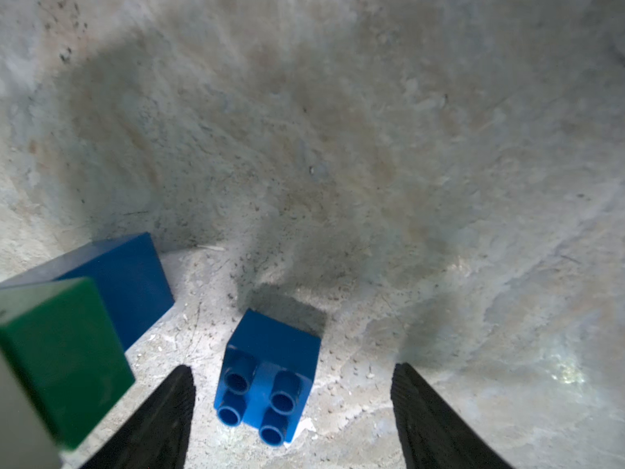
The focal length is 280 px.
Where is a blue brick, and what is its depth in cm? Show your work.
Position in the image: (271, 356)
Opposite edges: (223, 363), (308, 395)
Size in the image = √((308 − 223)² + (395 − 363)²) = 91 px
Actual size ≈ 3.1 cm
Distance from the camera = focal length × actual size ÷ size in the image = 280 × 3.1 ÷ 91 = 9.5 cm
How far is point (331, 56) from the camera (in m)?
0.079
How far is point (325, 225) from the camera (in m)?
0.094
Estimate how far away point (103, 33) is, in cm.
9.2
